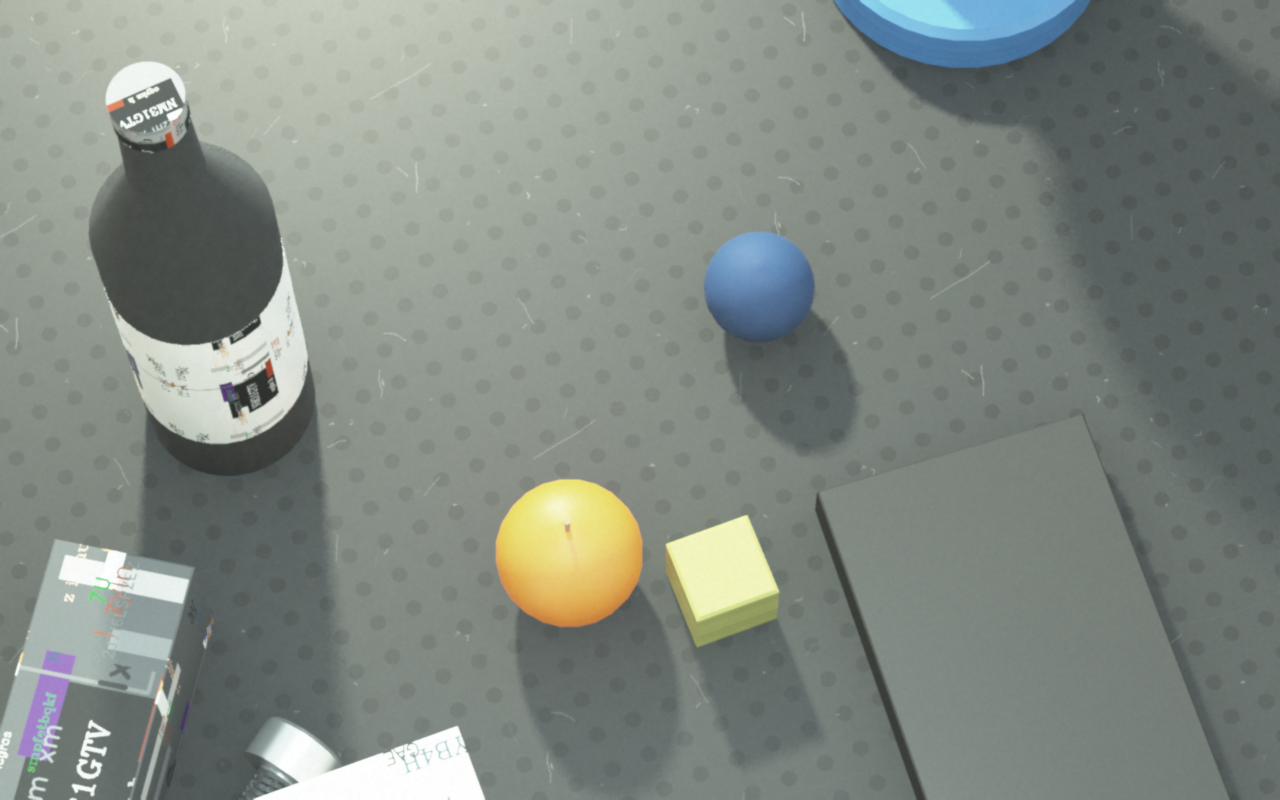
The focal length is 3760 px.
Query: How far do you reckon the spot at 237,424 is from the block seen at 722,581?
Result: approximately 22cm
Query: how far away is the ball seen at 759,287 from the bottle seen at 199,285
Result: approximately 28cm
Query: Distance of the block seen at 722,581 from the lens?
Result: approximately 162cm
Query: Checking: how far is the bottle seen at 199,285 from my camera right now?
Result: approximately 150cm
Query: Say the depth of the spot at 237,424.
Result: approximately 163cm
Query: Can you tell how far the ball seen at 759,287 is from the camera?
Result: approximately 167cm
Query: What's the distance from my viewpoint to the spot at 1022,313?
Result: approximately 171cm
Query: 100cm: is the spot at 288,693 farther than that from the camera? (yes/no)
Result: yes
